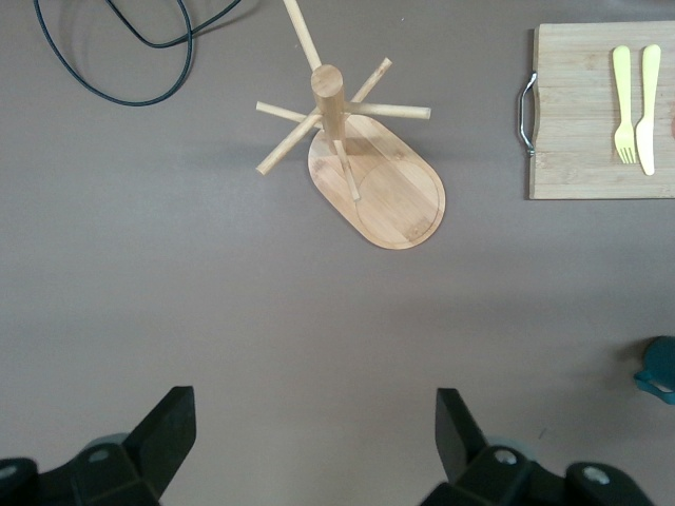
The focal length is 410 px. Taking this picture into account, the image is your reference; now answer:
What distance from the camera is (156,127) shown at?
59.5 centimetres

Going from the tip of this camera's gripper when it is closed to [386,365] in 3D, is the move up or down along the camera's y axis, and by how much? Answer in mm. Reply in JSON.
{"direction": "down", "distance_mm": 102}

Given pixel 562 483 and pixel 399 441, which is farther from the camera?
pixel 399 441

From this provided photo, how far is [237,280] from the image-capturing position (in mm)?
615

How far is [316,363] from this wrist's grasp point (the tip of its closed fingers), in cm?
47.1

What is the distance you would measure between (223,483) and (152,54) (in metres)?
0.66

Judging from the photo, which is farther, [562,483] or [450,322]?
[450,322]

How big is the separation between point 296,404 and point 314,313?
0.15 m

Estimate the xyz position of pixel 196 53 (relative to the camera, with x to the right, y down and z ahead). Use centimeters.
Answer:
(-20.8, -29.4, 58.4)

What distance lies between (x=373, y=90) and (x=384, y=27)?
0.09 meters

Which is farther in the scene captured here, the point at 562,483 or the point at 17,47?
the point at 17,47

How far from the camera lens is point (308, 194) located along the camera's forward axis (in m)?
0.60

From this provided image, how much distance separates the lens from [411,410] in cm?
62.9

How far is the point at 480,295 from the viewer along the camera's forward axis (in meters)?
0.61

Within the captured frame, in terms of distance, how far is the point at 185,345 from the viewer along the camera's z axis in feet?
2.05

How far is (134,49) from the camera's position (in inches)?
23.00

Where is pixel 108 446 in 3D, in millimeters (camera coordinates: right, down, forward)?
(-63, 51, 109)

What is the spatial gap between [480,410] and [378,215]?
340 mm

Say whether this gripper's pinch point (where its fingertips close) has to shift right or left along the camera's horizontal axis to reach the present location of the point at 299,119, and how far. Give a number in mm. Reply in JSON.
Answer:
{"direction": "left", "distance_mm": 37}

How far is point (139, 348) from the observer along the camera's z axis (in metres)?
0.63

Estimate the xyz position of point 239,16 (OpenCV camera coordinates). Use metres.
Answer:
(-0.144, -0.345, 0.579)

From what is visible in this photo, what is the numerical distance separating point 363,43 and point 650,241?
0.51m

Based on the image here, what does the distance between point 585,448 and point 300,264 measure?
1.730 ft

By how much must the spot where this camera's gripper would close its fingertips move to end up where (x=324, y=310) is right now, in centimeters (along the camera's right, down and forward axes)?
(-1.5, 1.7, 45.3)

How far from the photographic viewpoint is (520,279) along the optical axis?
1.992ft
